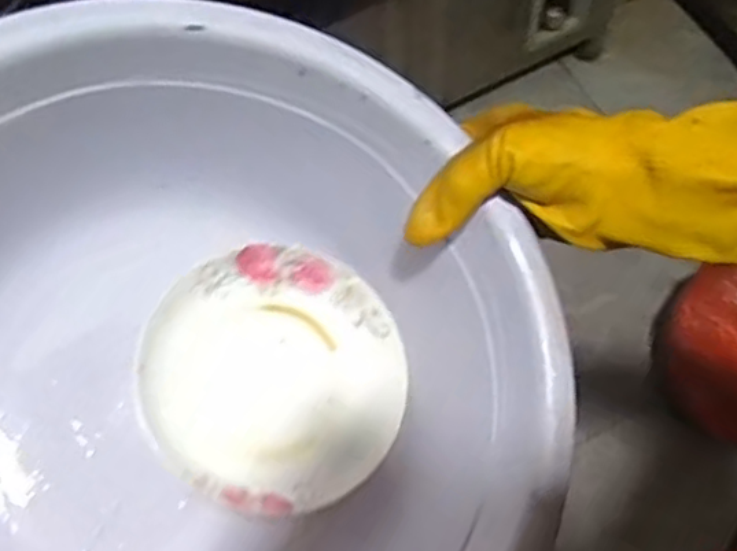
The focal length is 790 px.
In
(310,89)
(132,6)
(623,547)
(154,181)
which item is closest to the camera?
(132,6)

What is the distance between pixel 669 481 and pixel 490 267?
3.444 ft

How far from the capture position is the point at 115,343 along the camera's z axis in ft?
1.826

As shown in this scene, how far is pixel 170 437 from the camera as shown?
0.511 meters

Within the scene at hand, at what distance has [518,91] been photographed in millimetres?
1801

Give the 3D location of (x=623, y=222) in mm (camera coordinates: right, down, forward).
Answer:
(139, -29, 428)

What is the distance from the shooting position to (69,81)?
1.430 feet

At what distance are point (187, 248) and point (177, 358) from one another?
8.6cm

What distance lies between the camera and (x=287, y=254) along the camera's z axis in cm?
55.3

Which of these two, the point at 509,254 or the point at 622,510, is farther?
the point at 622,510

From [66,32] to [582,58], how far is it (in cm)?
162.5

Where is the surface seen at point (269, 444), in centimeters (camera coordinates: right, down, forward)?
(-6.8, 11.6, 53.7)

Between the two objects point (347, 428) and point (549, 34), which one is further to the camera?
point (549, 34)

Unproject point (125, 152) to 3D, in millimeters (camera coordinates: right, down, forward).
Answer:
(-160, -81, 522)

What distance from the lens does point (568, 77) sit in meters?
1.892

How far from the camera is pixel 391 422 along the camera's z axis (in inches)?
21.97

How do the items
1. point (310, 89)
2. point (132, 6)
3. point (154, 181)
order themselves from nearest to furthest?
point (132, 6)
point (310, 89)
point (154, 181)

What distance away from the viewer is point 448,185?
448 mm

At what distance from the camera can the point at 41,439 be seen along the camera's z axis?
0.507 metres

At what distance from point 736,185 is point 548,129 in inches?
3.91

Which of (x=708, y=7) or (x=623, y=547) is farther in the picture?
(x=708, y=7)

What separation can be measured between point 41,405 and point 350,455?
207mm

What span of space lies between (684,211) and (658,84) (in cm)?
167.4
